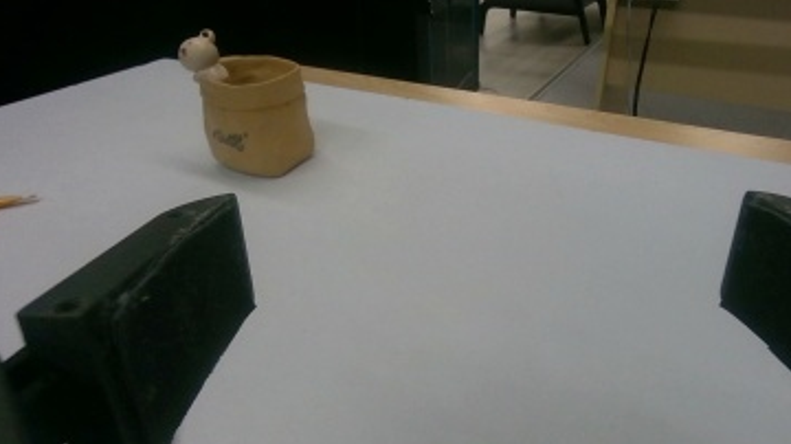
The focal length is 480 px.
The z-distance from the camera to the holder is 35.0 centimeters.
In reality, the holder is 7.9 centimeters wide.
